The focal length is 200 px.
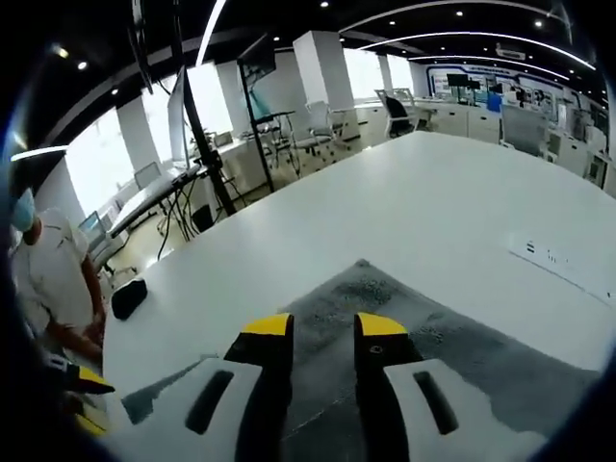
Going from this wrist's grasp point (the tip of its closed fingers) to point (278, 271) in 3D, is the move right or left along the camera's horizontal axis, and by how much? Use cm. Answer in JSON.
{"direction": "left", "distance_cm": 6.0}

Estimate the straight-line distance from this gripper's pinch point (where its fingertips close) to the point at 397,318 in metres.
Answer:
0.07

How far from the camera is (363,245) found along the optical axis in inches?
9.84

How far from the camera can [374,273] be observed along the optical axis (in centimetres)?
20.8

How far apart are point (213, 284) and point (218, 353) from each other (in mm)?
110

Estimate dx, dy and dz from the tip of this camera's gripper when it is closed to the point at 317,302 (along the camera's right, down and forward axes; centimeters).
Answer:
(-1.2, 2.2, 6.6)

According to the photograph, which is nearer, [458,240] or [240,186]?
[458,240]

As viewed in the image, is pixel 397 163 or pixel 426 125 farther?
pixel 426 125

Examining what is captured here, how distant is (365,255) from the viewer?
9.30 inches

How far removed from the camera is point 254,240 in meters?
0.32

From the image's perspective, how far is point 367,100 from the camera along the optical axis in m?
4.43

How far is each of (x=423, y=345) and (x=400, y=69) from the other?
23.378ft

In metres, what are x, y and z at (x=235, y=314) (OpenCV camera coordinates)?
(-0.092, 0.100, 0.199)

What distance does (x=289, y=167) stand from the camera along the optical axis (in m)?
3.06

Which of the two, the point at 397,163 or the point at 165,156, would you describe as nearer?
the point at 397,163

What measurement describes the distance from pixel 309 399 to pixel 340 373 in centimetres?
3.3

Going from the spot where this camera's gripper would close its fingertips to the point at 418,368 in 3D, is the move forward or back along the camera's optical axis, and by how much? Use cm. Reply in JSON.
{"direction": "back", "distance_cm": 7.3}

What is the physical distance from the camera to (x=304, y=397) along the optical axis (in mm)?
115

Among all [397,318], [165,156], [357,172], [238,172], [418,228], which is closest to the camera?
[397,318]

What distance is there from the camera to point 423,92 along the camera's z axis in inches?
200.63

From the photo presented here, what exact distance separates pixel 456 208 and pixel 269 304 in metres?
0.29

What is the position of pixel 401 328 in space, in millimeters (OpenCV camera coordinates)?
(40, 50, 83)

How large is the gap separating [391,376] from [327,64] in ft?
15.04

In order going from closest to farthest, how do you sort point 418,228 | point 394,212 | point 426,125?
1. point 418,228
2. point 394,212
3. point 426,125

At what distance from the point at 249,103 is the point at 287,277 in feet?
5.16

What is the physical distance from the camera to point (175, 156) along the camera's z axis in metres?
0.50

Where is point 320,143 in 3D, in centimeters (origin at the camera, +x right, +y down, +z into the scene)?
(4.3, -112.6, 268.7)
